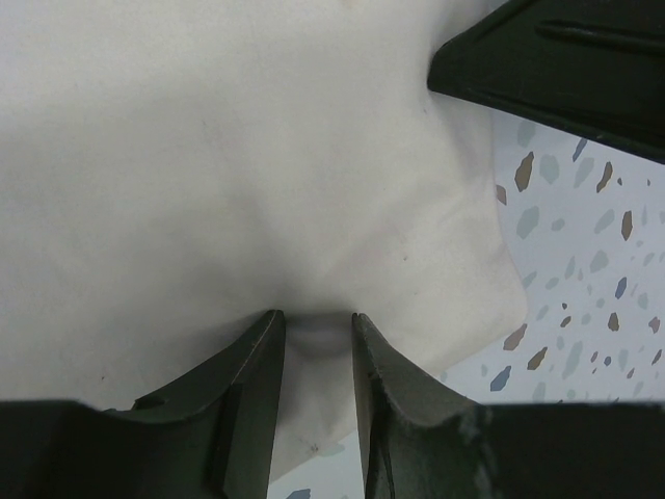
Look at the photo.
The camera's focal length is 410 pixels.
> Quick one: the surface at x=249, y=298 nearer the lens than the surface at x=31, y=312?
No
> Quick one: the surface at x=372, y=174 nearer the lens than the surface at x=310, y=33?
No
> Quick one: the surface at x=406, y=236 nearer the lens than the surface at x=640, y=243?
Yes
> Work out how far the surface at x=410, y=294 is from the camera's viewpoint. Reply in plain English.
The camera is 16.4cm from the surface at x=410, y=294.
